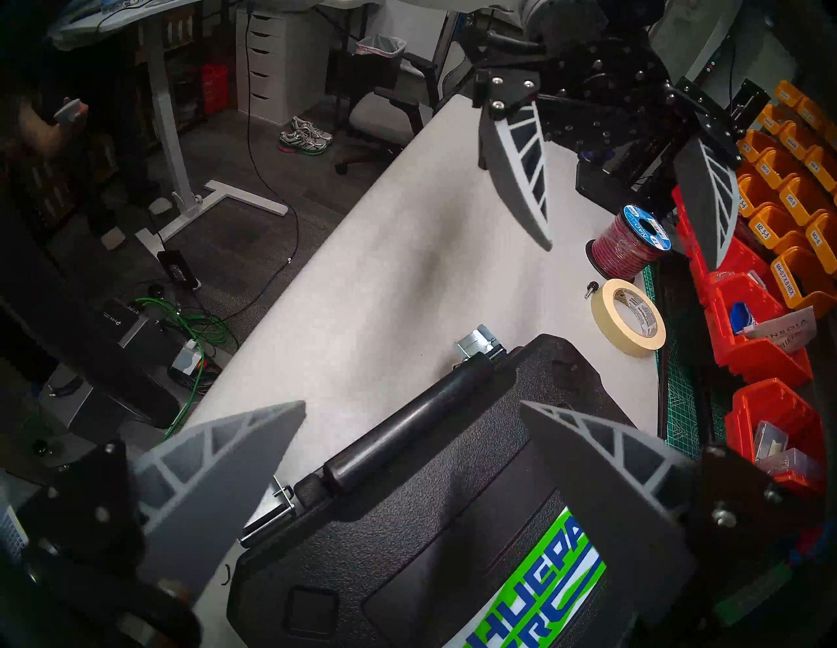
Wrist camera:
[INFO] the black handle located at <347, 469> maximum length: 11 cm
